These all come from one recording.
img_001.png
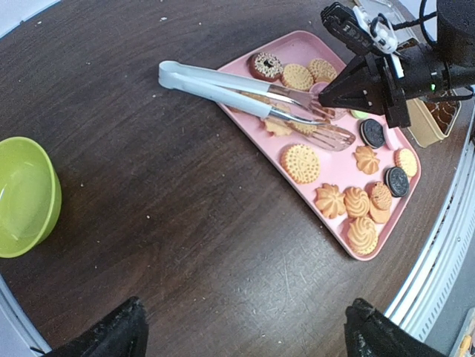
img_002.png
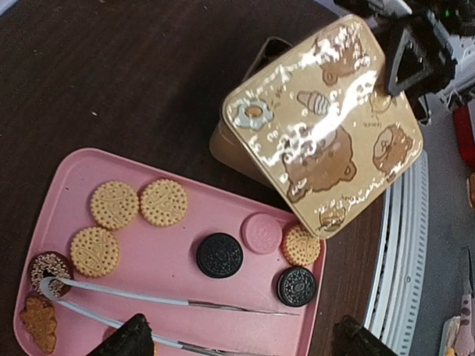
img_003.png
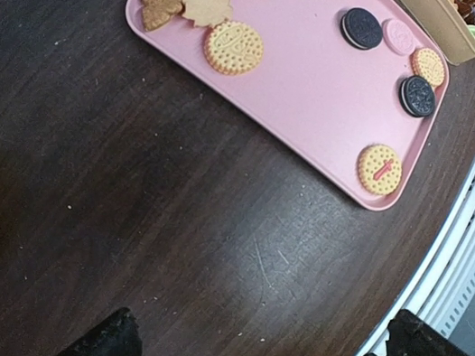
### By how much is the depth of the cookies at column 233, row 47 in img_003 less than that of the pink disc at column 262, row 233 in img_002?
45 millimeters

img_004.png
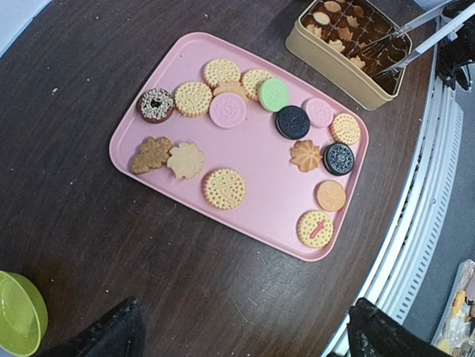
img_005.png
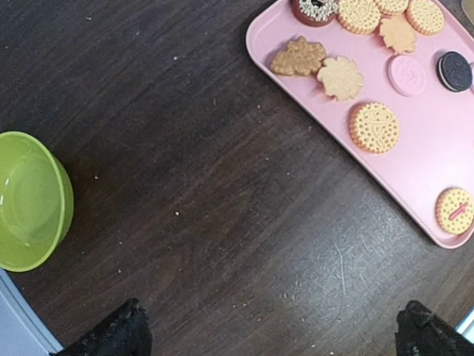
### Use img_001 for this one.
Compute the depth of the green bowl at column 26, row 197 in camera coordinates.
196 millimeters

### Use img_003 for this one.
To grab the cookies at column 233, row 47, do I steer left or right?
left

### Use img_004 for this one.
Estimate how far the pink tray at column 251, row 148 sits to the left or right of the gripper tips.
6 millimeters to the right

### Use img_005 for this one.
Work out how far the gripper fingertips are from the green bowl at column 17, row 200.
274 millimeters

